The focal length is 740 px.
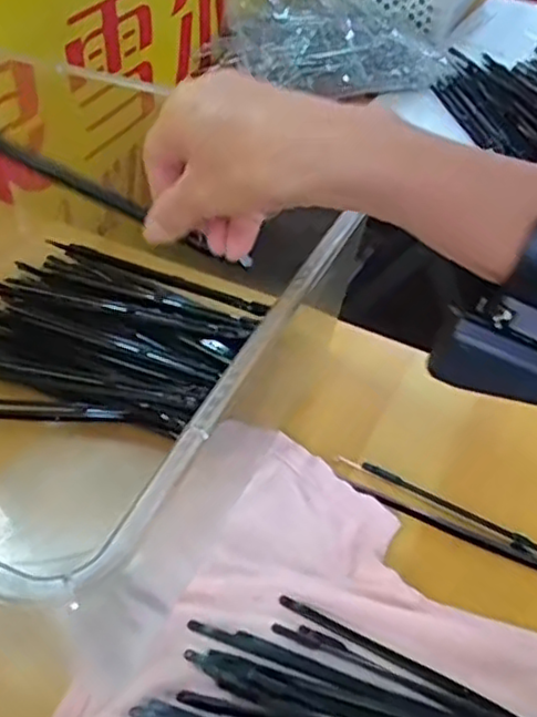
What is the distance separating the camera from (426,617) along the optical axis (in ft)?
1.169

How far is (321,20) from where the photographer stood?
81.5cm

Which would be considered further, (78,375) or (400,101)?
(400,101)

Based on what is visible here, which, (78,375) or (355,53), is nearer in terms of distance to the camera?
(78,375)

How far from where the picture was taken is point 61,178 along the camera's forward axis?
38.8cm

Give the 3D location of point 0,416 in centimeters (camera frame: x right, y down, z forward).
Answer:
(-15.7, 3.3, 43.9)

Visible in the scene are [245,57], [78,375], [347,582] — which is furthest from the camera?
[245,57]

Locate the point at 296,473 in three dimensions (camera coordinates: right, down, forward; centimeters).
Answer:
(1.5, 6.4, 41.5)

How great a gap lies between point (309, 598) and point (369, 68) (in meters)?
0.631

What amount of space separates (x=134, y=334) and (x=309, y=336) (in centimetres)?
11.3

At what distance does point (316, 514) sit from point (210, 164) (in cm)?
19.5

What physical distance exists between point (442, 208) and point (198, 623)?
0.221 m

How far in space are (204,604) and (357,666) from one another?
0.250ft

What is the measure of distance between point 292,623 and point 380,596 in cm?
4.4

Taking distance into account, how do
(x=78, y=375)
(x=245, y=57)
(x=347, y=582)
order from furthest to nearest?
(x=245, y=57)
(x=78, y=375)
(x=347, y=582)

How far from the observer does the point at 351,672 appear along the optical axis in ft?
1.120

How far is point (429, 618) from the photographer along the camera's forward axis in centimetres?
35.7

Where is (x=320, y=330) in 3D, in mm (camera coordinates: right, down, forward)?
(35, -19, 492)

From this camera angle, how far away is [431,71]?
32.78 inches

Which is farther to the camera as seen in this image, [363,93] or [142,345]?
[363,93]

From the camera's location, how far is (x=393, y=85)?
82.4 cm

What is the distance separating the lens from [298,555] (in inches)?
14.95

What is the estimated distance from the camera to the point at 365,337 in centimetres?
49.9
